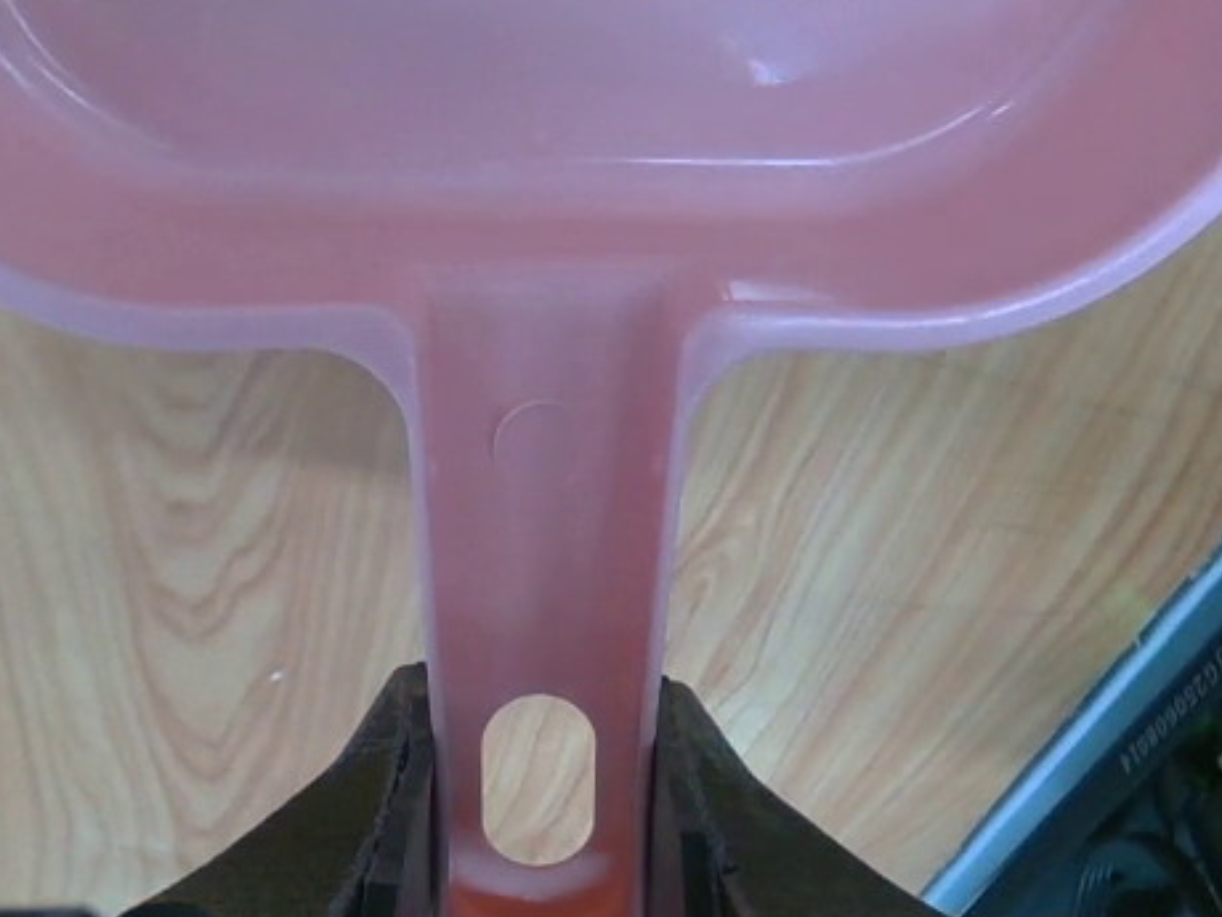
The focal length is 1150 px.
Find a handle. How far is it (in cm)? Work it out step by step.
Position in the image: (545, 429)
Edges: (429, 628), (659, 648)
Apparent span = sqrt((659 - 429)^2 + (648 - 628)^2) = 231 px
Real span ≈ 2.3 cm
Depth = focal length * real span / apparent span = 1150 * 2.3 / 231 = 11.5 cm
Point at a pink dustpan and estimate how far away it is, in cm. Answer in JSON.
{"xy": [545, 158], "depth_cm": 12.7}
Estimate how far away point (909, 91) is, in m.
0.12
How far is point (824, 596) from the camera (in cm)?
19.9
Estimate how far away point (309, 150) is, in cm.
12.5
